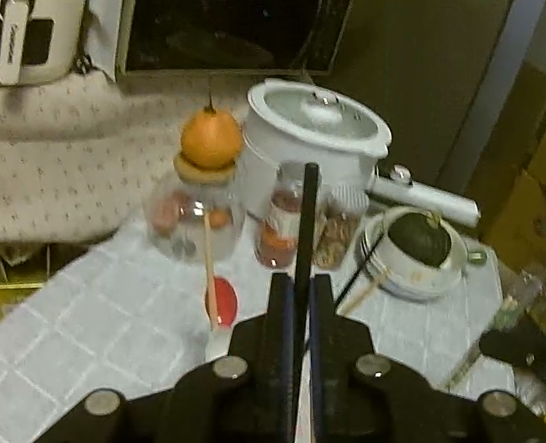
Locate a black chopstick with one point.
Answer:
(298, 338)

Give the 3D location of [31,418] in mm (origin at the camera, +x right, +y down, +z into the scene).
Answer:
(-236, 197, 315)

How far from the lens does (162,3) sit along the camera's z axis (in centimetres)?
52.5

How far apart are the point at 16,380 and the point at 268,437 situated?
39.8 cm

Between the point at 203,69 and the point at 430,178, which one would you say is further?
the point at 430,178

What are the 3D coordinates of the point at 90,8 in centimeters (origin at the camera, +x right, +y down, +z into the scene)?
(-31.5, -34.8, 57.0)

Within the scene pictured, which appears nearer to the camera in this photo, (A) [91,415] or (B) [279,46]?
(A) [91,415]

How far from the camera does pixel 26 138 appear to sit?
564 mm

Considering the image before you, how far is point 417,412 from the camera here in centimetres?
6.7

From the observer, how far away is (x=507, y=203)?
1168 mm

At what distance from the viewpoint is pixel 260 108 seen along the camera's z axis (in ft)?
1.912

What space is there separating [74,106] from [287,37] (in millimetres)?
400

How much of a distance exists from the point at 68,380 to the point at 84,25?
56.8 cm

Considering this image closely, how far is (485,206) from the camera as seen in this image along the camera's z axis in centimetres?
106.2

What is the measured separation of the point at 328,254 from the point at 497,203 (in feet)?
2.809

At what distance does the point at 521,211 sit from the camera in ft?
3.715

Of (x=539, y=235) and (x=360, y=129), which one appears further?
(x=539, y=235)

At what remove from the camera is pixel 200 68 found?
642 mm
